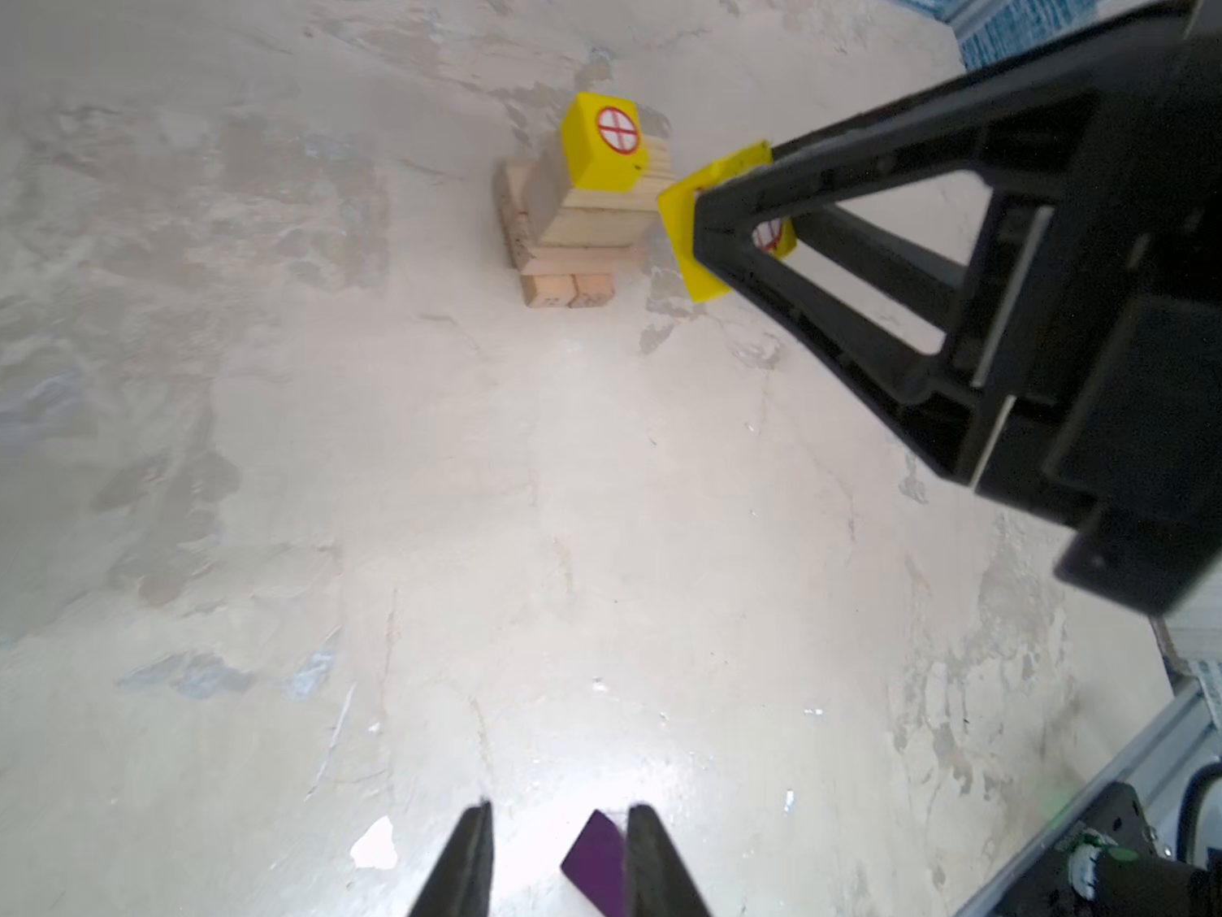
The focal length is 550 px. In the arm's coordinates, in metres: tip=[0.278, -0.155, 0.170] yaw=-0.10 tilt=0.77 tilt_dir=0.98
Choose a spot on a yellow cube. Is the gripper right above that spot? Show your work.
Yellow cube: pixel (600, 130)
Where the gripper would land: (402, 667)
Gap right in the picture ≈ 0.056 m
Gap up in the picture ≈ 0.205 m
Picture right, in the arm's axes = (cos(yaw), sin(yaw)) = (cos(-0.10), sin(-0.10)) = (0.995, -0.100)
Picture up, in the arm's axes = (-sin(yaw), cos(yaw)) = (0.100, 0.995)
Move = gap right × picture right + gap up × picture up = 0.056 × (0.995, -0.100) + 0.205 × (0.100, 0.995) = (0.076, 0.198) m
New position = tip + move = (0.278, -0.155) + (0.076, 0.198) = (0.354, 0.043) m
Distance to move = √(0.076² + 0.198²) = 0.212 m
Lined up (within 0.02 m)? 0.212 ≥ 0.02, so no
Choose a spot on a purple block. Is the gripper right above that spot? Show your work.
Purple block: pixel (595, 862)
Where the gripper would land: (402, 667)
Gap right in the picture ≈ 0.087 m
Gap up in the picture ≈ -0.083 m
Picture right, in the arm's axes = (cos(yaw), sin(yaw)) = (cos(-0.10), sin(-0.10)) = (0.995, -0.100)
Picture up, in the arm's axes = (-sin(yaw), cos(yaw)) = (0.100, 0.995)
Move = gap right × picture right + gap up × picture up = 0.087 × (0.995, -0.100) + (-0.083) × (0.100, 0.995) = (0.078, -0.091) m
New position = tip + move = (0.278, -0.155) + (0.078, -0.091) = (0.356, -0.246) m
Distance to move = √(0.078² + (-0.091)²) = 0.120 m
Lined up (within 0.02 m)? 0.120 ≥ 0.02, so no
